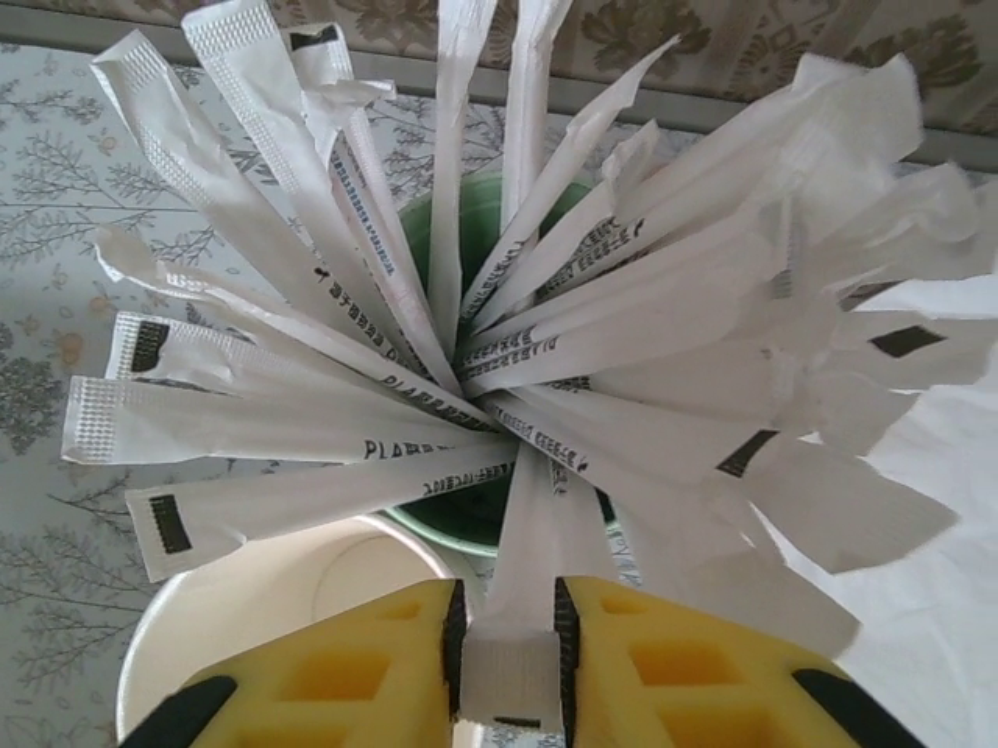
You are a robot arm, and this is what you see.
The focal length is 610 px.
### How far past the fingertips, in the pointing direction, is the green holder cup at (421, 217) (centimeters)?
Approx. 10.2 centimetres.

### Which way should you move, and how far in each direction, so you point directly at the green holder cup at (421, 217) (centimeters)?
2.3 centimetres left, 4.0 centimetres up.

